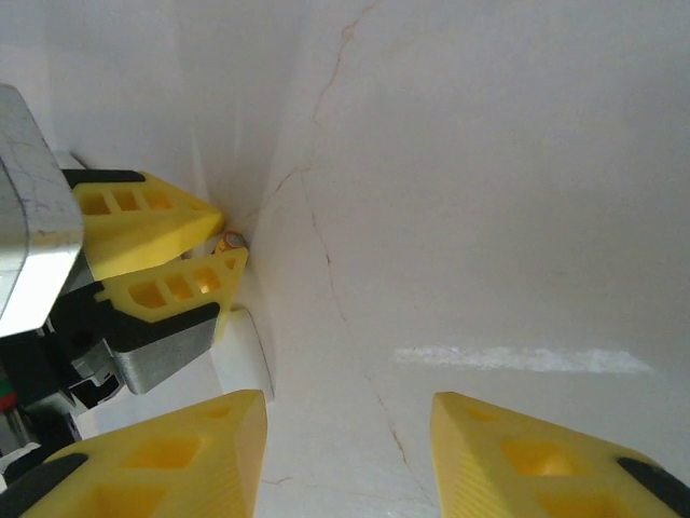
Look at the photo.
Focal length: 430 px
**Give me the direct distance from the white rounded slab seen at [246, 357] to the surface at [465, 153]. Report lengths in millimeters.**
134 millimeters

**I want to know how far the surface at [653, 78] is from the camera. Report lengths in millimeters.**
90 millimeters

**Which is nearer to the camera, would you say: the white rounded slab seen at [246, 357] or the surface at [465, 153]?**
The surface at [465, 153]

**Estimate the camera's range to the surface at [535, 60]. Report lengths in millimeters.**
102 millimeters

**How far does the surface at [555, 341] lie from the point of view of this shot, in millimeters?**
117 millimeters

